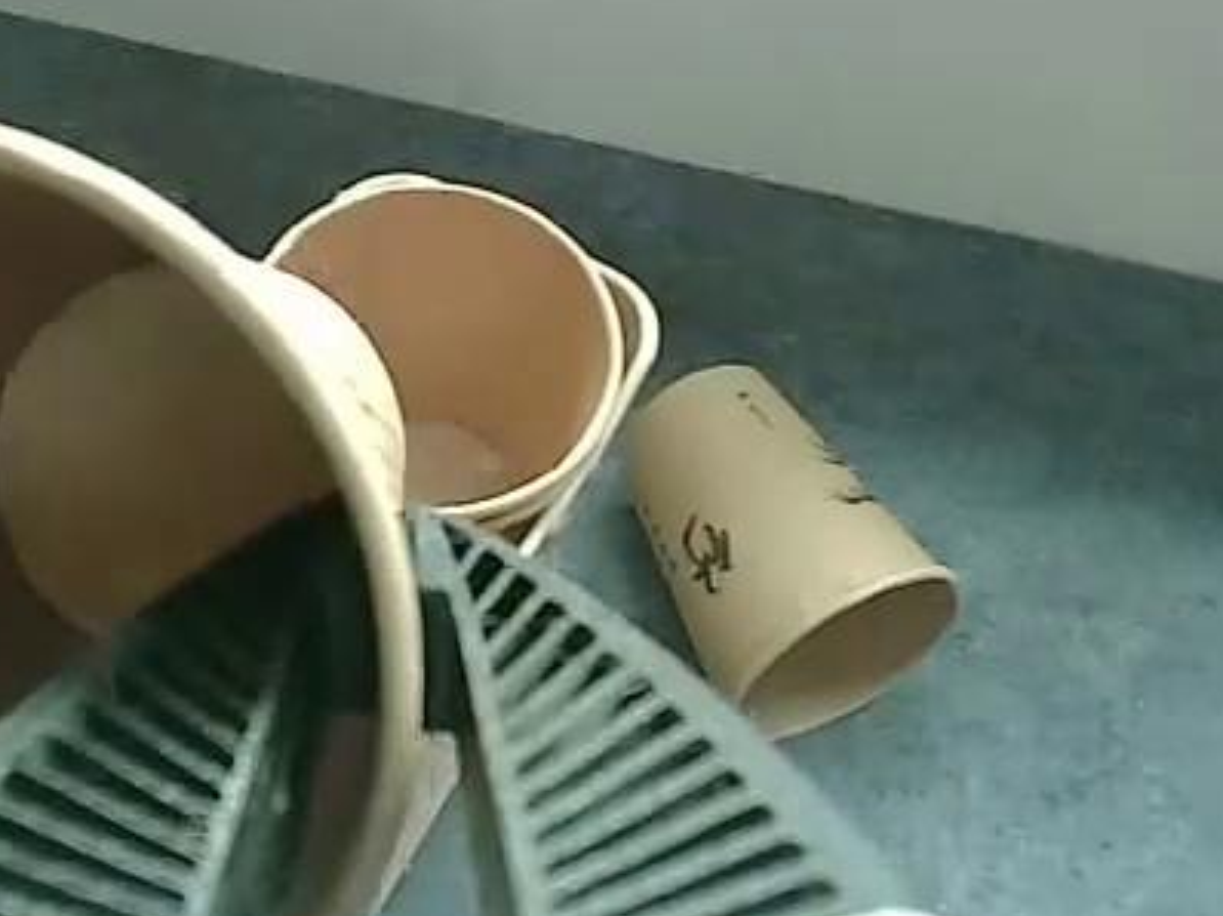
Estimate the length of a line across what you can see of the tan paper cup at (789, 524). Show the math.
Physical span ≈ 6.3 cm
Edge pixels: (685, 624), (847, 469)
Apparent span = √((847 - 685)² + (624 - 469)²) = 224 px
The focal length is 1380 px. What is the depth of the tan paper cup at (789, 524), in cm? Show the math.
Distance = focal length × physical span / apparent span = 1380 × 6.3 / 224 = 38.8 cm
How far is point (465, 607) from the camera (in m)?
0.11
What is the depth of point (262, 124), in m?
0.56
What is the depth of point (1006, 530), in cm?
44.3
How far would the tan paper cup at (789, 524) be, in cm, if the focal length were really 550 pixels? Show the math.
Distance = focal length × physical span / apparent span = 550 × 6.3 / 224 = 15.5 cm
